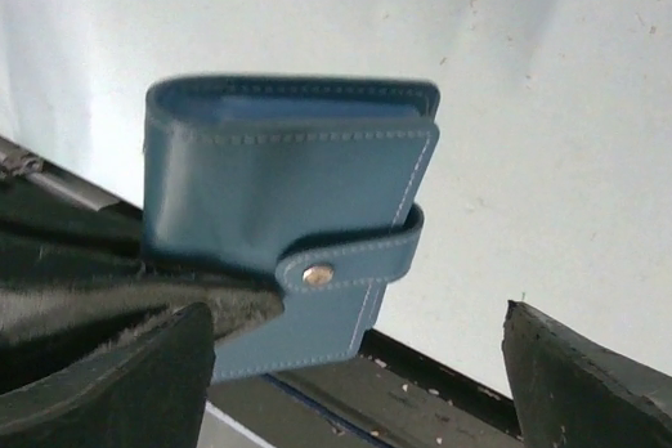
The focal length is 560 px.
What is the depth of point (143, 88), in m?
0.361
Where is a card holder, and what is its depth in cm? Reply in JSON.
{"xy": [289, 157], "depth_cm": 13.8}
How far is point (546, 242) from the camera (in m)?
0.264
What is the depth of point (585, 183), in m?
0.246
